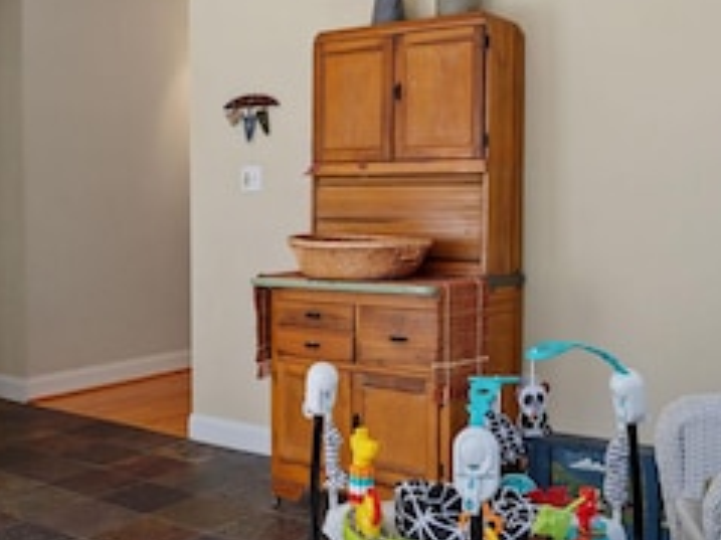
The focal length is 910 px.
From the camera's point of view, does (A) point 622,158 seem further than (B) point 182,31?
No

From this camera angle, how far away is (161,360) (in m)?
6.20

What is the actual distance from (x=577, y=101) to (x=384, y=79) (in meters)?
0.74

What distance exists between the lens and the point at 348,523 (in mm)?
1873

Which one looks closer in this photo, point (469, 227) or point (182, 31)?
point (469, 227)

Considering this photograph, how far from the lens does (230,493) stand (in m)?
3.76

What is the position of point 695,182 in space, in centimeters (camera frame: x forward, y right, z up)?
(328, 116, 31)

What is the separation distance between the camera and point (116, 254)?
5816mm

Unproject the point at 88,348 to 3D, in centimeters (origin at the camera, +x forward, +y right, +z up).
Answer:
(567, -172, -49)

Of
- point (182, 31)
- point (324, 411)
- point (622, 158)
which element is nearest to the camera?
point (324, 411)

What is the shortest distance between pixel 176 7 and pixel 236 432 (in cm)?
315

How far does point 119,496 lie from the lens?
3.68 meters

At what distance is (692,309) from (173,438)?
2541 mm

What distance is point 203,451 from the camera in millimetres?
4369

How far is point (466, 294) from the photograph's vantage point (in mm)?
3315

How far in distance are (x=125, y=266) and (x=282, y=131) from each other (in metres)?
2.16

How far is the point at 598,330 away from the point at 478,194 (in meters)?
0.68

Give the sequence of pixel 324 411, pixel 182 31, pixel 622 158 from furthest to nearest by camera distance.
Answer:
pixel 182 31 > pixel 622 158 > pixel 324 411

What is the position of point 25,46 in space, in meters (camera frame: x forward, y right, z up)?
(5.18, -1.97, 1.31)

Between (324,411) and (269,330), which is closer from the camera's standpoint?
(324,411)

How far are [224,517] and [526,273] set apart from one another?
1.50 metres

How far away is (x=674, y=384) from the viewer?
338 centimetres

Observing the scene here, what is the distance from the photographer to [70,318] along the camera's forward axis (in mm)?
5542
